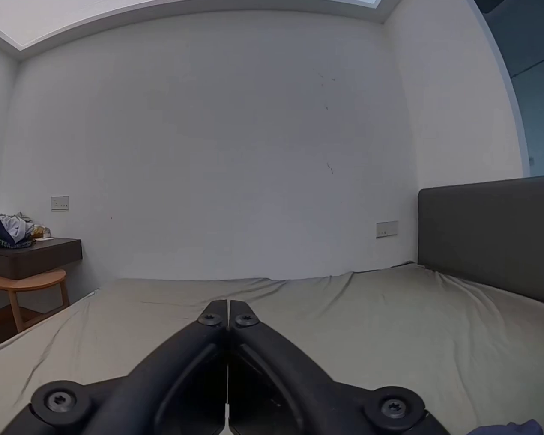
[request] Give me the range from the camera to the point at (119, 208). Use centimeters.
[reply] It's roughly 129.9 cm from the lens.
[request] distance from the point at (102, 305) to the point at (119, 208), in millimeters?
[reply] Around 645 mm, point to point.
